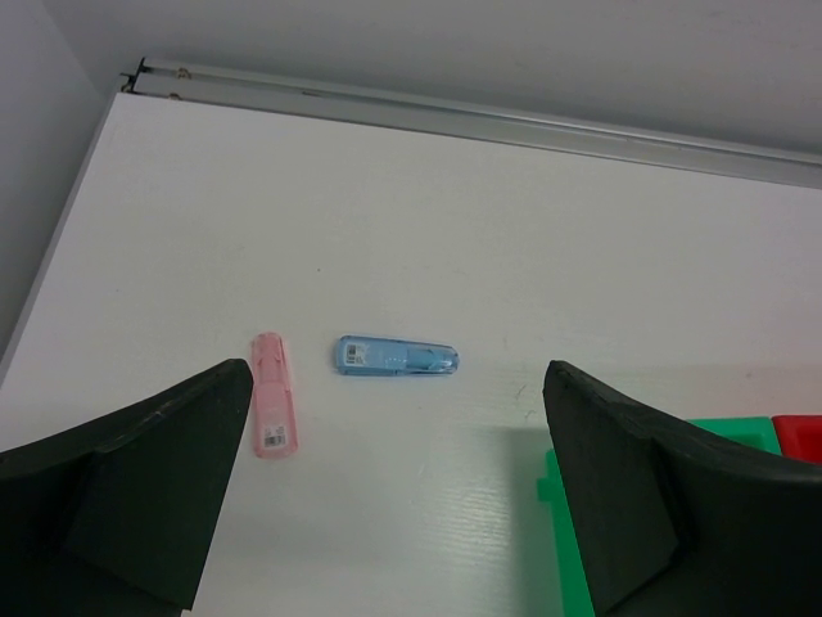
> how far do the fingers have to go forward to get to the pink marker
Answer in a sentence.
In the gripper's forward direction, the gap from the tips to the pink marker measures 6.8 cm.
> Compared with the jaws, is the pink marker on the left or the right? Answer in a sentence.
To line up with the pink marker, the gripper must shift left.
